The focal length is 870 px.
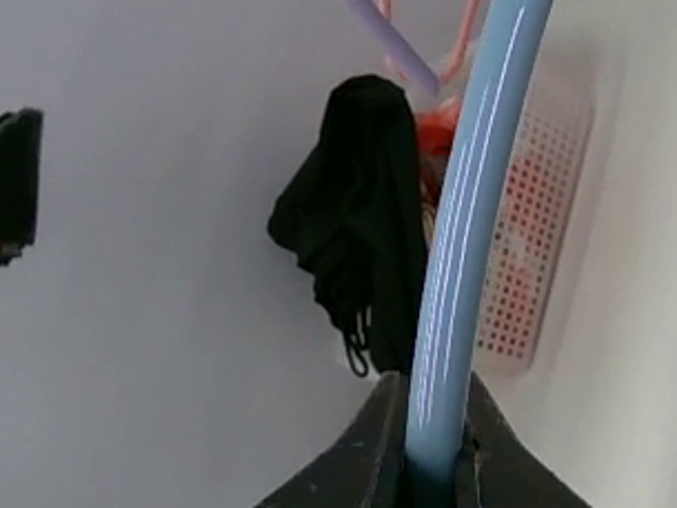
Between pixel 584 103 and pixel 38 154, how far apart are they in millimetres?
487

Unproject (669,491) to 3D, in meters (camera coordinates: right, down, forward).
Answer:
(0.238, 0.171, 0.599)

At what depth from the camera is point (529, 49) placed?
9.9 centimetres

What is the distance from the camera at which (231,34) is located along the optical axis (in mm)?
941

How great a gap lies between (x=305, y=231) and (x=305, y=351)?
0.194 meters

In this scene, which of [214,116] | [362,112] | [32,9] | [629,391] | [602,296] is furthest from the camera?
[214,116]

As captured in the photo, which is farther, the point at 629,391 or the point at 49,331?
the point at 49,331

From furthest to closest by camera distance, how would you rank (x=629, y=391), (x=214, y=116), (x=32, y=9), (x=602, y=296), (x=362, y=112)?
(x=214, y=116), (x=32, y=9), (x=362, y=112), (x=602, y=296), (x=629, y=391)

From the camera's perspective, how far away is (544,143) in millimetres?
775

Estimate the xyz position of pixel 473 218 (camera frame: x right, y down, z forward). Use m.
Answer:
(0.016, -0.004, 0.100)

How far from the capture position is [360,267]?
0.798 m

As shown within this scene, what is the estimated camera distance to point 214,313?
95.3 cm

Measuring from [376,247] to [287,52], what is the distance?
0.308m

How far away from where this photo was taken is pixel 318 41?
975mm

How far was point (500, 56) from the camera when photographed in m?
0.099

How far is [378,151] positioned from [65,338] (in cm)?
37.3

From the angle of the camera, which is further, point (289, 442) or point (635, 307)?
point (289, 442)

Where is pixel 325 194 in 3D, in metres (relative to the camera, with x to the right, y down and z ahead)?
(-0.010, -0.055, 0.811)

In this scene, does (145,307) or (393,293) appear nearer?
(393,293)

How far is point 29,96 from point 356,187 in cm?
33.7

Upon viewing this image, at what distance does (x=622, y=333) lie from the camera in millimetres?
694

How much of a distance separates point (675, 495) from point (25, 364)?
620 mm

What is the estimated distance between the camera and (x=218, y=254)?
3.117ft
